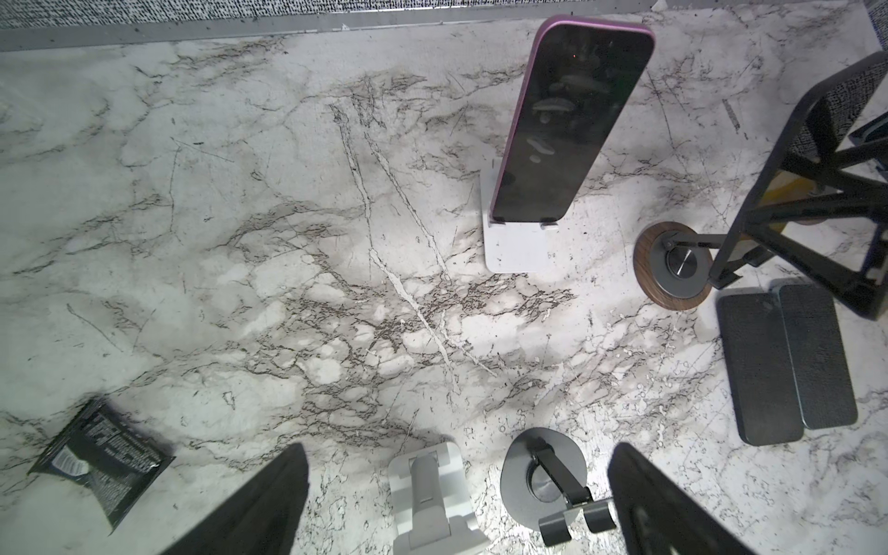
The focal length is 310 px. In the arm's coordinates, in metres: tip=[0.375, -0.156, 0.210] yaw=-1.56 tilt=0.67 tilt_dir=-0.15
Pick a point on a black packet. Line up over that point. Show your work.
Black packet: pixel (97, 453)
Going straight down, the gripper lands at: (425, 387)
Gap right in the picture ≈ -0.247 m
Gap up in the picture ≈ -0.038 m
Picture right, in the arm's axes = (cos(yaw), sin(yaw)) = (cos(-1.56), sin(-1.56)) = (0.011, -1.000)
Picture up, in the arm's axes = (-sin(yaw), cos(yaw)) = (1.000, 0.011)
Move = gap right × picture right + gap up × picture up = -0.247 × (0.011, -1.000) + (-0.038) × (1.000, 0.011) = (-0.041, 0.247) m
New position = tip + move = (0.375, -0.156) + (-0.041, 0.247) = (0.334, 0.091) m
Distance to move = √((-0.041)² + 0.247²) = 0.250 m
Lined up to begin with (within 0.02 m)? 0.250 ≥ 0.02, so no
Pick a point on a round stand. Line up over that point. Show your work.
Round stand: pixel (670, 272)
Going straight down, the gripper lands at: (425, 387)
Gap right in the picture ≈ 0.257 m
Gap up in the picture ≈ 0.108 m
Picture right, in the arm's axes = (cos(yaw), sin(yaw)) = (cos(-1.56), sin(-1.56)) = (0.011, -1.000)
Picture up, in the arm's axes = (-sin(yaw), cos(yaw)) = (1.000, 0.011)
Move = gap right × picture right + gap up × picture up = 0.257 × (0.011, -1.000) + 0.108 × (1.000, 0.011) = (0.111, -0.256) m
New position = tip + move = (0.375, -0.156) + (0.111, -0.256) = (0.486, -0.412) m
Distance to move = √(0.111² + (-0.256)²) = 0.279 m
Lined up to begin with (within 0.02 m)? 0.279 ≥ 0.02, so no
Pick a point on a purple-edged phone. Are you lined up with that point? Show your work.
Purple-edged phone: pixel (590, 56)
Going straight down, the gripper lands at: (425, 387)
Gap right in the picture ≈ 0.083 m
Gap up in the picture ≈ 0.187 m
Picture right, in the arm's axes = (cos(yaw), sin(yaw)) = (cos(-1.56), sin(-1.56)) = (0.011, -1.000)
Picture up, in the arm's axes = (-sin(yaw), cos(yaw)) = (1.000, 0.011)
Move = gap right × picture right + gap up × picture up = 0.083 × (0.011, -1.000) + 0.187 × (1.000, 0.011) = (0.188, -0.081) m
New position = tip + move = (0.375, -0.156) + (0.188, -0.081) = (0.563, -0.237) m
Distance to move = √(0.188² + (-0.081)²) = 0.205 m
Lined up (within 0.02 m)? 0.205 ≥ 0.02, so no
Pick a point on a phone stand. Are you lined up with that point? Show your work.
Phone stand: pixel (516, 249)
Going straight down, the gripper lands at: (425, 387)
Gap right in the picture ≈ 0.090 m
Gap up in the picture ≈ 0.128 m
Picture right, in the arm's axes = (cos(yaw), sin(yaw)) = (cos(-1.56), sin(-1.56)) = (0.011, -1.000)
Picture up, in the arm's axes = (-sin(yaw), cos(yaw)) = (1.000, 0.011)
Move = gap right × picture right + gap up × picture up = 0.090 × (0.011, -1.000) + 0.128 × (1.000, 0.011) = (0.129, -0.089) m
New position = tip + move = (0.375, -0.156) + (0.129, -0.089) = (0.504, -0.245) m
Distance to move = √(0.129² + (-0.089)²) = 0.157 m
Lined up (within 0.02 m)? 0.157 ≥ 0.02, so no
